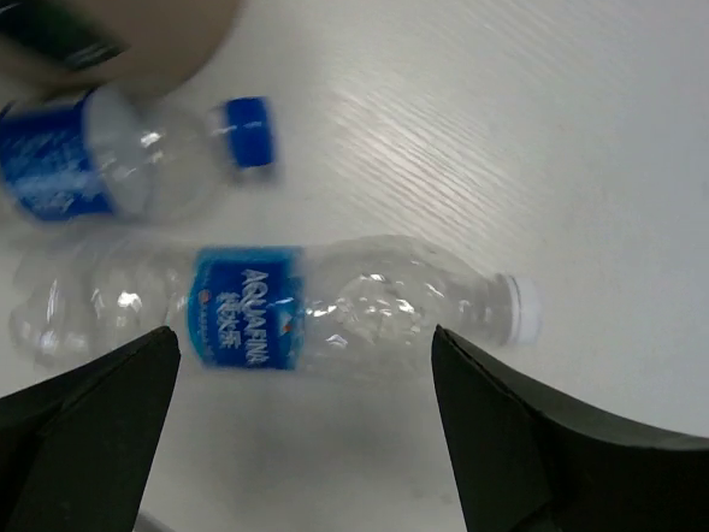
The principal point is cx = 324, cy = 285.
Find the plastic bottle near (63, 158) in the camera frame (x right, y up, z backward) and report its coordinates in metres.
(-0.107, 0.052, -0.191)
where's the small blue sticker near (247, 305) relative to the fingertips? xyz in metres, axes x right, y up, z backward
(-0.024, 0.009, -0.040)
